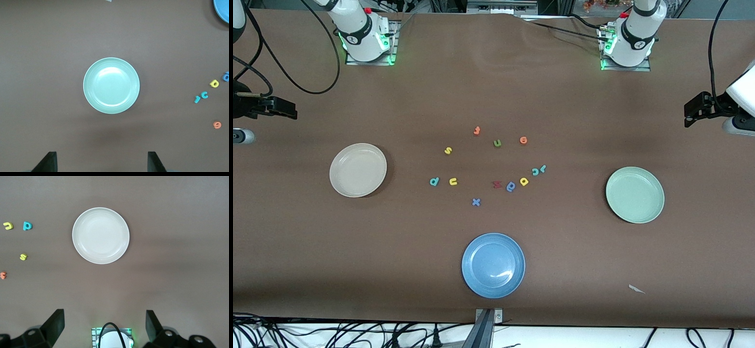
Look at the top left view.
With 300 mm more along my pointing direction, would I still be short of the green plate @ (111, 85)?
Yes
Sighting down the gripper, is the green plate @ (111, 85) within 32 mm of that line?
No
